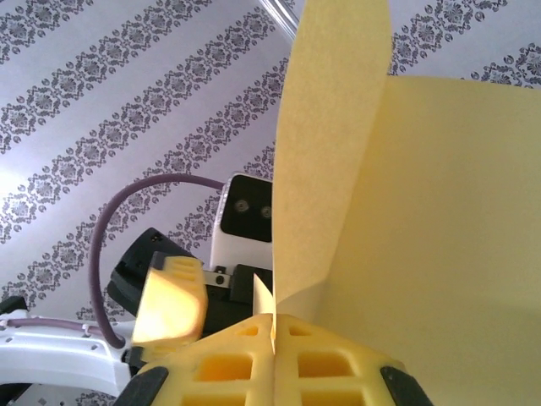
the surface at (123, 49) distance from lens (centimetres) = 73.2
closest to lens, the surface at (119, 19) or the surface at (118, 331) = surface at (118, 331)
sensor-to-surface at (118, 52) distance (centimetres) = 73.0
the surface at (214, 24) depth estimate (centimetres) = 76.8
